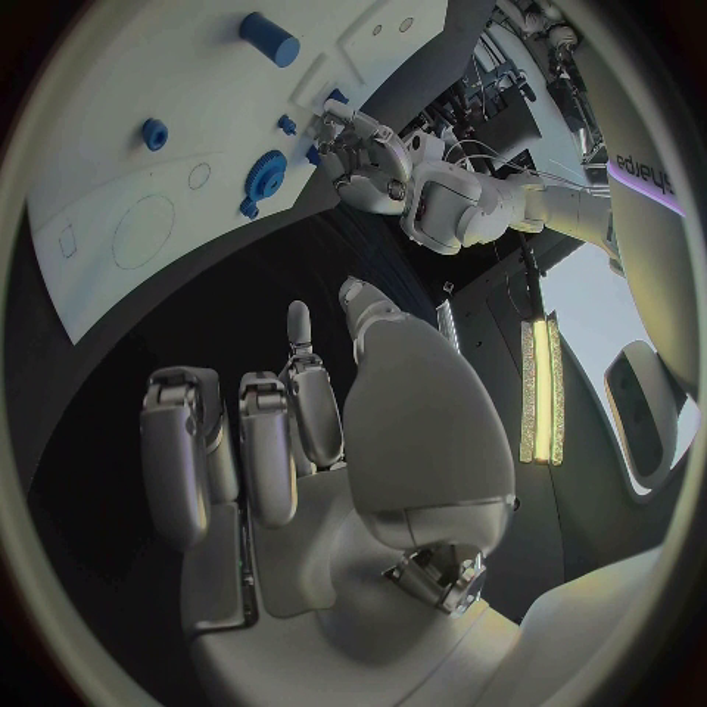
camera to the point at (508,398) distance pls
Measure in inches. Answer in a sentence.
The estimated depth of the point at (508,398) from the camera is 49.9 in.
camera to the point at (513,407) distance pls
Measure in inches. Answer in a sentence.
The estimated depth of the point at (513,407) from the camera is 47.6 in.
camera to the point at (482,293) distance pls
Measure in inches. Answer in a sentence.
The estimated depth of the point at (482,293) from the camera is 79.7 in.
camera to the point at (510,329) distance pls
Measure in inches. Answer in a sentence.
The estimated depth of the point at (510,329) from the camera is 60.9 in.
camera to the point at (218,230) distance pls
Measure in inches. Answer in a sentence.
The estimated depth of the point at (218,230) from the camera is 8.1 in.
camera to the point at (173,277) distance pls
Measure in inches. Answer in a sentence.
The estimated depth of the point at (173,277) from the camera is 7.7 in.
